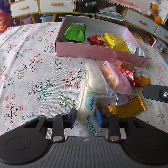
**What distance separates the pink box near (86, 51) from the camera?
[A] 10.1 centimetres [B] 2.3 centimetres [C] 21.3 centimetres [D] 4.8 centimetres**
[C]

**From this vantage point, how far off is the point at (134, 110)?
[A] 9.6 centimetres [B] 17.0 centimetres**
[B]

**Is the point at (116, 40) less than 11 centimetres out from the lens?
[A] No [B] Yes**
[A]

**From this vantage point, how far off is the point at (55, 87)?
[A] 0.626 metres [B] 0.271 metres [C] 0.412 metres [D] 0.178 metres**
[D]

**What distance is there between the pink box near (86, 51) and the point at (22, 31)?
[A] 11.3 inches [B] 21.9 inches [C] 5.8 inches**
[A]

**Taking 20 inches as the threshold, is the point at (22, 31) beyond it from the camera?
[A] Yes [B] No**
[B]

